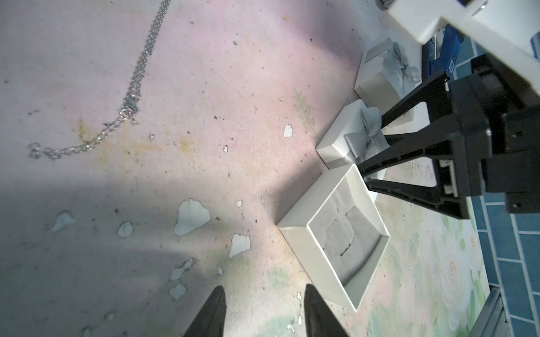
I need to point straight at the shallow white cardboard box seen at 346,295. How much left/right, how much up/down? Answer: Right 5.4 centimeters, down 3.2 centimeters
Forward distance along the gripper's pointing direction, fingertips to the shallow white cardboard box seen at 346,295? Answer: Around 1.7 centimeters
